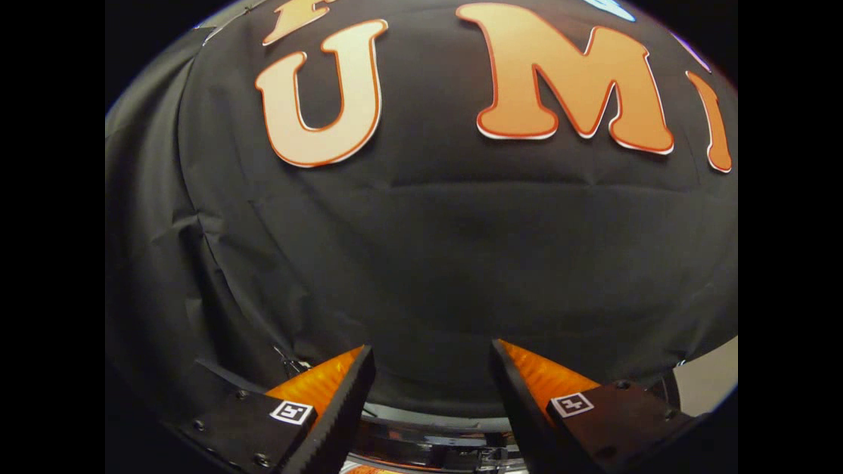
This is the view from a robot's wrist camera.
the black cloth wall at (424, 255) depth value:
0.51 m
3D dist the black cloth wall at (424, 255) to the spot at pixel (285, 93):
0.55 m
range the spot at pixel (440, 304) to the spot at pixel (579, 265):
0.32 m
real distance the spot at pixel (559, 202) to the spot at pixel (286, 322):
0.86 m
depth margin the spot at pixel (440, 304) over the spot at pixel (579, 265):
0.12 m
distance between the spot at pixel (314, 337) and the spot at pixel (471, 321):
0.52 m
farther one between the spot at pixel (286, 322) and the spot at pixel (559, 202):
the spot at pixel (286, 322)
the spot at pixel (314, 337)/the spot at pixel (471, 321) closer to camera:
the spot at pixel (471, 321)
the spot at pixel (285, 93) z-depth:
0.41 m
